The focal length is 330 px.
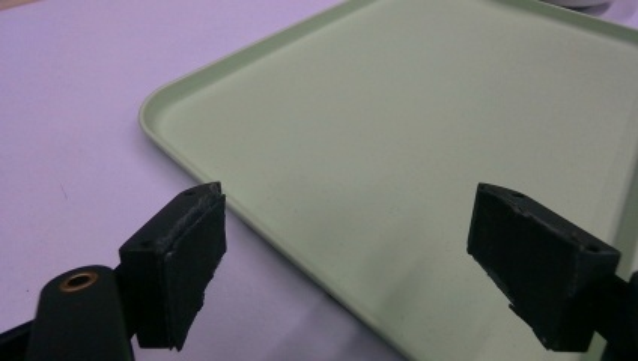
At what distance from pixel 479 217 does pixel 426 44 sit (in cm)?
25.1

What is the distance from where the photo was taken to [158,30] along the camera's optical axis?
0.992ft

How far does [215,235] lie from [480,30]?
340 mm

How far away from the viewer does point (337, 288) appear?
5.76 inches

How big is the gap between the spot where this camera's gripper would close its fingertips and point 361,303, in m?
0.06

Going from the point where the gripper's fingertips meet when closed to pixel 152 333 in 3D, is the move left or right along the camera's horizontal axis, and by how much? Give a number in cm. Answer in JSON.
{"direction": "left", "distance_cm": 4.4}

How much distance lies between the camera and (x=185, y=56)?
276 mm

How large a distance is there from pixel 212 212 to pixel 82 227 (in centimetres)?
12.8

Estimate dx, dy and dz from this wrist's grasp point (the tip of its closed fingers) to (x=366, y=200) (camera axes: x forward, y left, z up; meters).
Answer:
(0.070, -0.017, -0.004)

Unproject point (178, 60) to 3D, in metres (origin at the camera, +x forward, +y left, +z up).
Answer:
(0.272, 0.118, 0.100)

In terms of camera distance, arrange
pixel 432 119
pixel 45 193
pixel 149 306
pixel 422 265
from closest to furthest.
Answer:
pixel 149 306 < pixel 422 265 < pixel 45 193 < pixel 432 119

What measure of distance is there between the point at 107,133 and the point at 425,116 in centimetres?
21.6

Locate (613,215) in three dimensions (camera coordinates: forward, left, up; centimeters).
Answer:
(18.6, -16.9, -2.0)

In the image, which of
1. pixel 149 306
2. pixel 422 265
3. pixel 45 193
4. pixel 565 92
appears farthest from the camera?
pixel 565 92

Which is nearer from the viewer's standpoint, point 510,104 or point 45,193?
point 45,193

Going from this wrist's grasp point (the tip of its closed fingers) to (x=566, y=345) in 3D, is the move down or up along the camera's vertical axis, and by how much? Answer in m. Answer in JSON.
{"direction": "down", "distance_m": 0.028}

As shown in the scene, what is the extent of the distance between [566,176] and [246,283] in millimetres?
201

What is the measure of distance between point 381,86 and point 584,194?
0.15 meters

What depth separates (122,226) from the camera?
0.557ft

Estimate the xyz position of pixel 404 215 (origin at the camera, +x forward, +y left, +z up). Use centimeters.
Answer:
(17.8, -4.6, -1.9)

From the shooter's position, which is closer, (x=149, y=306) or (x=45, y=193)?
(x=149, y=306)

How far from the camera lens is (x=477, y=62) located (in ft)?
0.92

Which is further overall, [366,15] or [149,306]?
[366,15]

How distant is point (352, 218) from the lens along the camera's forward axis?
0.17 m

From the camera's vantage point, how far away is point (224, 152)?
0.20 metres

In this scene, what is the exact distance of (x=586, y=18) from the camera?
1.052 feet

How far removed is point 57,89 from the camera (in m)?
0.24
